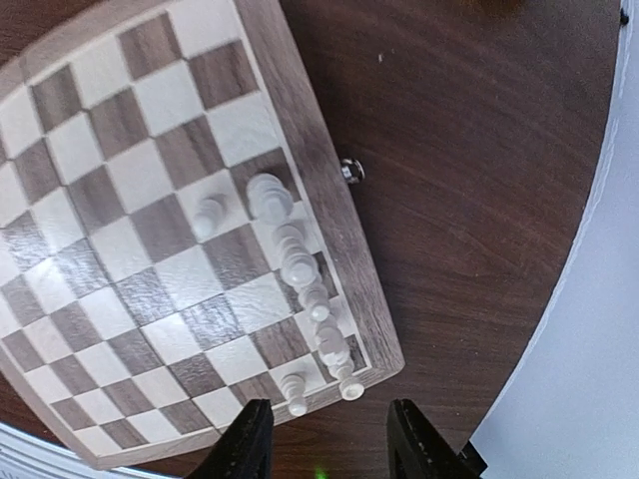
In this wrist-cam shot, is the board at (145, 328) right of the fingers? Reply YES or NO.
Answer: NO
how far do I still have to push forward to be even with the board
Measure in millimetres. Roughly is fine.
Answer: approximately 77 mm
